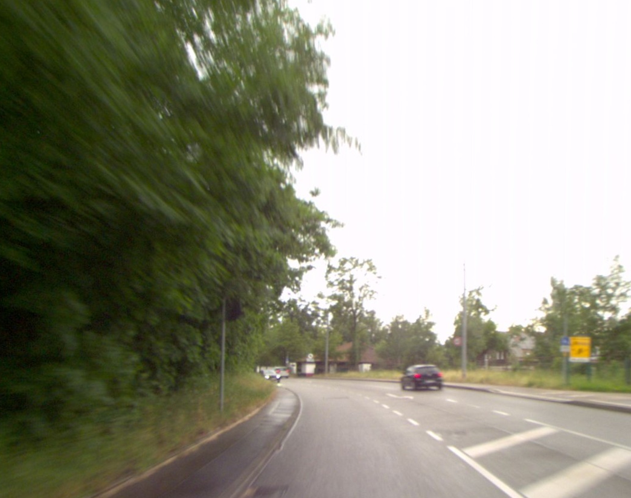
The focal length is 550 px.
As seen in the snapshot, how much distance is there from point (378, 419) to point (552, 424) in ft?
17.2

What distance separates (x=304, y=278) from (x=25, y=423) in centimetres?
991

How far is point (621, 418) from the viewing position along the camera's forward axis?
13193 millimetres

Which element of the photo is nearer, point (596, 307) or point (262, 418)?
point (262, 418)

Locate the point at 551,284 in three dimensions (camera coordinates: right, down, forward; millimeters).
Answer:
(17300, 2536, 38954)

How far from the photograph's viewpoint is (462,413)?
16322 mm

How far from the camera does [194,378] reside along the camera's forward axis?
16967 mm

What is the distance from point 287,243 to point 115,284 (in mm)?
4648

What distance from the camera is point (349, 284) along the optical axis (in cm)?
7354

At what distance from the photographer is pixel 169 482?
733 centimetres

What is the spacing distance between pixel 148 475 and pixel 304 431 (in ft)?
22.5

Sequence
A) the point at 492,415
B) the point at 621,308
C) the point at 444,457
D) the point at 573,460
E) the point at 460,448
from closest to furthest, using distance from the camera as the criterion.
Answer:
the point at 573,460 → the point at 444,457 → the point at 460,448 → the point at 492,415 → the point at 621,308

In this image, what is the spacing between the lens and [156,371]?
531 inches

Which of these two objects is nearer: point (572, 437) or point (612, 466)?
point (612, 466)

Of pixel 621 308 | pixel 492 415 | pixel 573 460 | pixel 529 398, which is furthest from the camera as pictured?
pixel 621 308

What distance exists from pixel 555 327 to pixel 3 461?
35997mm

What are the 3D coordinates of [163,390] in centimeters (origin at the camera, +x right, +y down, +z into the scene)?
(-404, 383, 1477)

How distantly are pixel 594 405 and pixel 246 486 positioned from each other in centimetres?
1311

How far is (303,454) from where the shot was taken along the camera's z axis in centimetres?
1018

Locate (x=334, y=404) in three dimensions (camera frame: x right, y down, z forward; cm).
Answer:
(82, 654, 2248)

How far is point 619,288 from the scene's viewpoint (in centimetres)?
3016

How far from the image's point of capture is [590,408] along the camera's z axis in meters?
15.5
